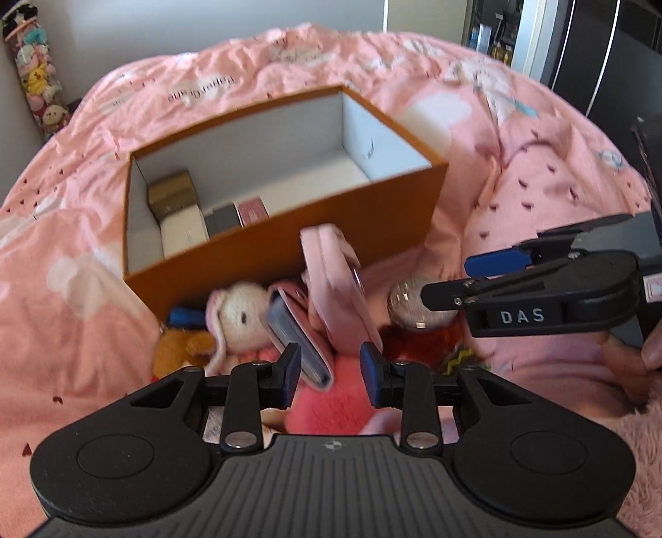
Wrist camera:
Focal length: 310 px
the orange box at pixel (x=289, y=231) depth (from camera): 23.7 centimetres.
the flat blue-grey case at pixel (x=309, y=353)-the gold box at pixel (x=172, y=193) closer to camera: The flat blue-grey case.
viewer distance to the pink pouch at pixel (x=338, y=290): 19.6 centimetres.
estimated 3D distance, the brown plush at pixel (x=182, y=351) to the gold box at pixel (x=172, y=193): 21.8 centimetres.
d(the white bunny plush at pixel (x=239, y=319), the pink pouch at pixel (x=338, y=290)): 8.1 centimetres.
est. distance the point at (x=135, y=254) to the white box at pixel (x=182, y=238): 10.1 centimetres.
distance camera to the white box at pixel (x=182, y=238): 32.9 centimetres.
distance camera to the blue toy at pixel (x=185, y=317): 22.5 centimetres.
